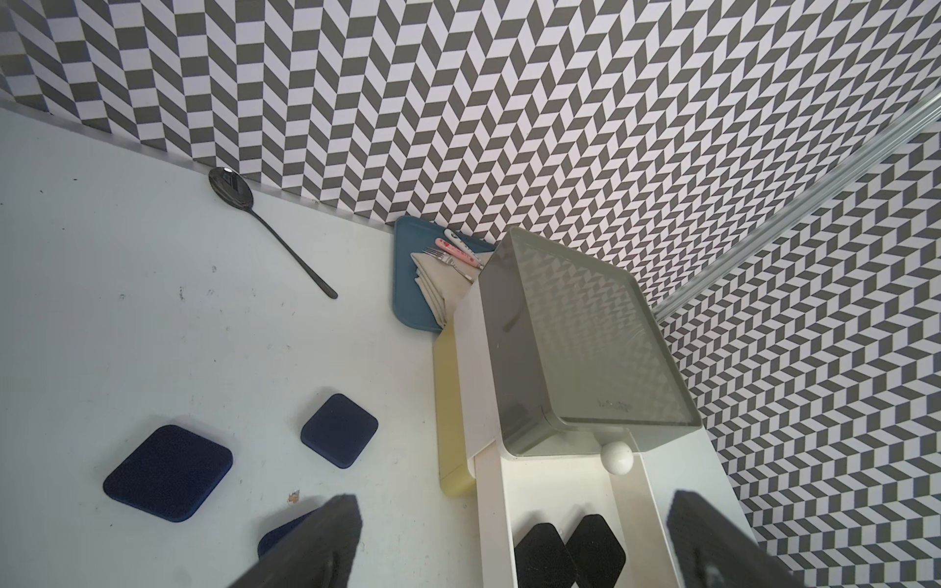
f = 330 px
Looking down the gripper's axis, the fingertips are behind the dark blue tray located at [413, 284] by 40.9 cm.
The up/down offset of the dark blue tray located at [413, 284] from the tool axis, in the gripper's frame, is 10.2 cm down.
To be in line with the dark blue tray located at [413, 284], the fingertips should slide 13.0 cm left.
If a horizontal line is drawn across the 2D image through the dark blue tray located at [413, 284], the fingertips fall below it.
